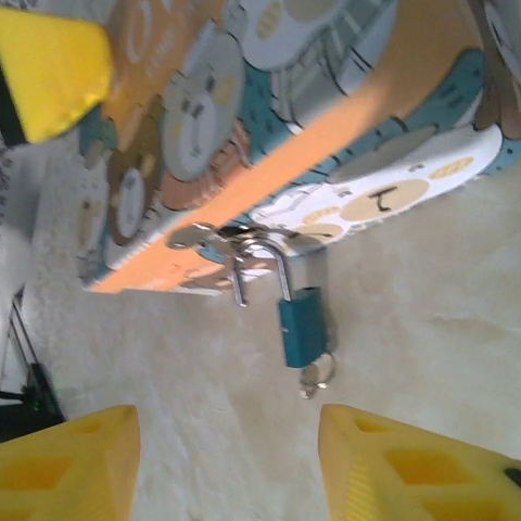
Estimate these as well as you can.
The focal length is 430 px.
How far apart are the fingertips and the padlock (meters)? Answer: 0.067
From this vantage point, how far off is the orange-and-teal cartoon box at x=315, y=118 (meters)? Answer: 0.088
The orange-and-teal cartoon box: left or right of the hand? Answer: right
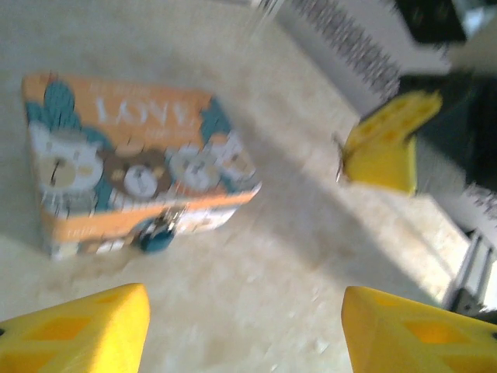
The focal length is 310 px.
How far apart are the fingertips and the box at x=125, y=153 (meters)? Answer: 0.174
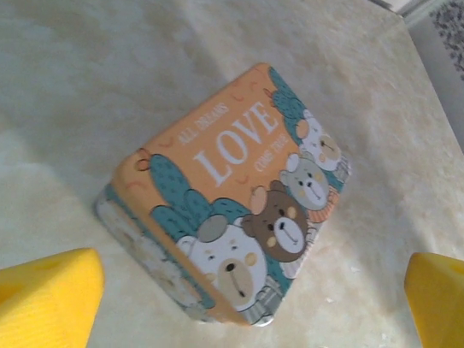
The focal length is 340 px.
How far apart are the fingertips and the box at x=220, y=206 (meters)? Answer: 0.118
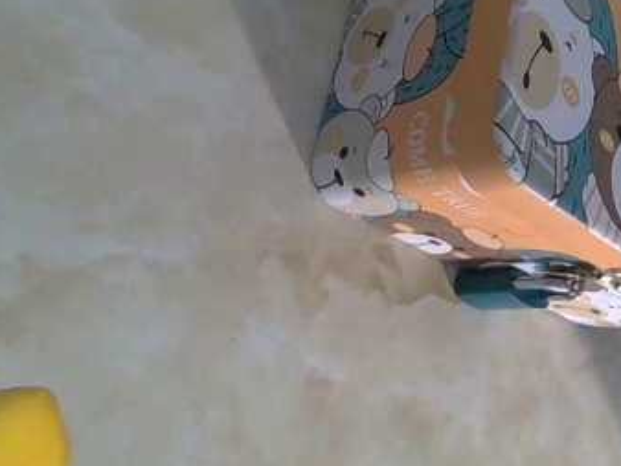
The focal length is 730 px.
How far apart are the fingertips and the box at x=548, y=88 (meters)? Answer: 0.113
